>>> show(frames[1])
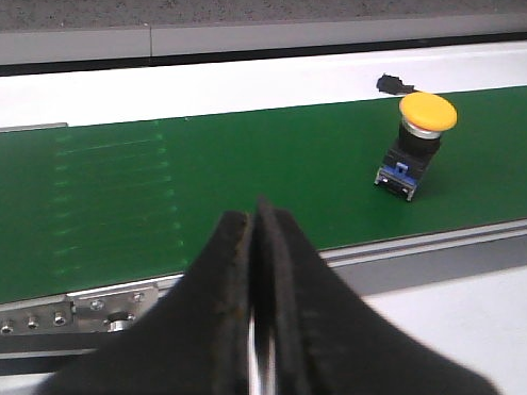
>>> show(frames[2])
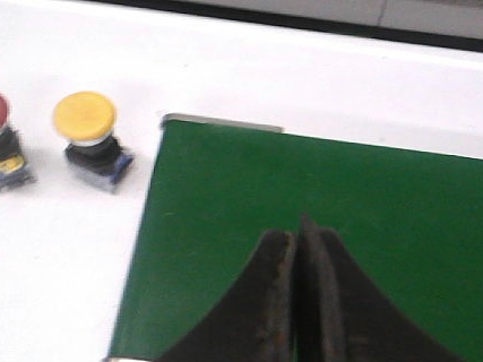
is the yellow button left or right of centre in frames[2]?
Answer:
left
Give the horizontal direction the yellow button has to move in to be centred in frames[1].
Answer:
left
